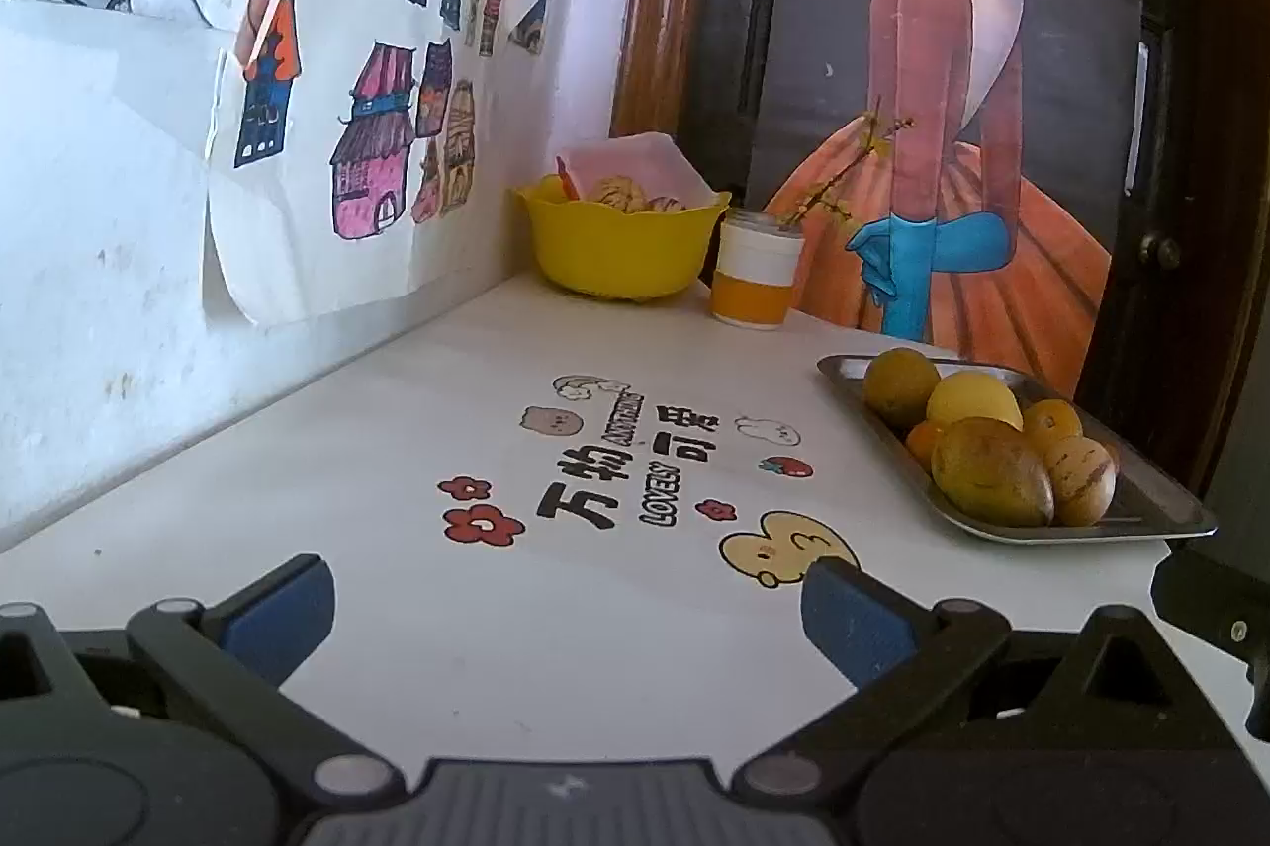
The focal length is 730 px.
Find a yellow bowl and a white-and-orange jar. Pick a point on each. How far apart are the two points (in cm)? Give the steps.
Yellow bowl: at (612, 248), depth ~ 65.4 cm
White-and-orange jar: at (756, 273), depth ~ 67.2 cm
Difference across the image ~ 13.9 cm
Depth difference = 67.2 - 65.4 = 1.8 cm
Distance = sqrt(difference across the image**2 + depth difference**2) = sqrt(13.9**2 + 1.8**2) = 14.0 cm
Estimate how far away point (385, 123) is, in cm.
39.2
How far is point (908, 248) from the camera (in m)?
0.97
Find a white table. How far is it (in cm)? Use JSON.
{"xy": [583, 648], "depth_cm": 21.1}
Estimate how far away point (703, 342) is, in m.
0.61
